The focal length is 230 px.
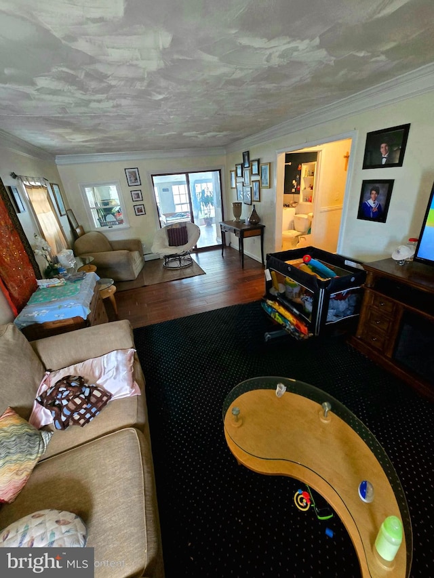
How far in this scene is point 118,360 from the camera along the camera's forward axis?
1.57 metres

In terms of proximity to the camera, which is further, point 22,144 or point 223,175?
point 223,175

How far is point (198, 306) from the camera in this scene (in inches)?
128

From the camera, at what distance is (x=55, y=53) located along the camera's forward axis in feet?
3.68

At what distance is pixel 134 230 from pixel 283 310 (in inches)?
156

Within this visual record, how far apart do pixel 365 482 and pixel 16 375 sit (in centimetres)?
180

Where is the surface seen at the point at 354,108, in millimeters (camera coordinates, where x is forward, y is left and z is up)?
(2262, -1336, 1762)

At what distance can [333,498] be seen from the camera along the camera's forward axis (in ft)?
3.28

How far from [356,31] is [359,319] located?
197 centimetres

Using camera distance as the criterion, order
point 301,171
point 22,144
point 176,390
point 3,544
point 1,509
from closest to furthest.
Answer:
1. point 3,544
2. point 1,509
3. point 176,390
4. point 22,144
5. point 301,171

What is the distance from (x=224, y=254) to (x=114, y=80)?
13.0 feet

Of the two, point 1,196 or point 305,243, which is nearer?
point 1,196

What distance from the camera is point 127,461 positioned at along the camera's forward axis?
1.06 meters

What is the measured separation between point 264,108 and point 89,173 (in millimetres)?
3682

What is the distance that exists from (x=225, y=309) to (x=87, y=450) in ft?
7.15

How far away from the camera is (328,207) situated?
13.9 feet

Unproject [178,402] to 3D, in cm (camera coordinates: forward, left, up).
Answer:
(184, 30, -90)

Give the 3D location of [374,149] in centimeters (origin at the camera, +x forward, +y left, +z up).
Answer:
(217, -147, 130)

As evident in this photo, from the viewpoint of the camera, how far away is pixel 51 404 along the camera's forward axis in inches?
51.0

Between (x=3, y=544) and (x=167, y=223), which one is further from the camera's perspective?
(x=167, y=223)

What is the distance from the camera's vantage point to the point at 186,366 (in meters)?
2.19

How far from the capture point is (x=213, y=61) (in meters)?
1.33

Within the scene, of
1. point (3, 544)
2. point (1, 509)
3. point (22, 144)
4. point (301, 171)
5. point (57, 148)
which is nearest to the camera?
point (3, 544)
